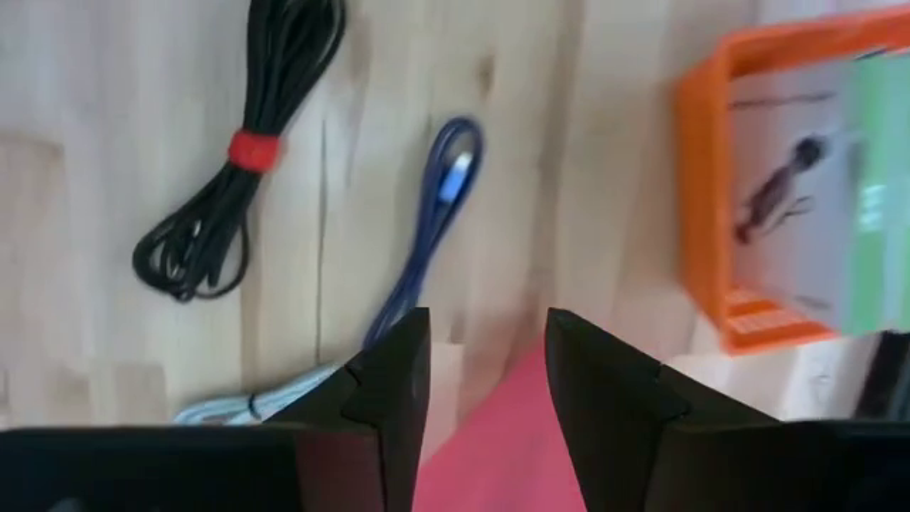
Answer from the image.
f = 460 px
Q1. From the fingertips, how far forward (along the gripper axis) is the orange basket @ (x=778, y=47) (centimeters)? Round it. Number only.
A1. 12

Q2. Is the orange basket @ (x=778, y=47) found on the right side of the jaws from the camera's view?
A2. yes

Q3. Find how much the orange basket @ (x=778, y=47) is above or below the end effector axis, per the wrist camera. Answer in centimeters. Round it. Number only. Positive means down.
A3. -7

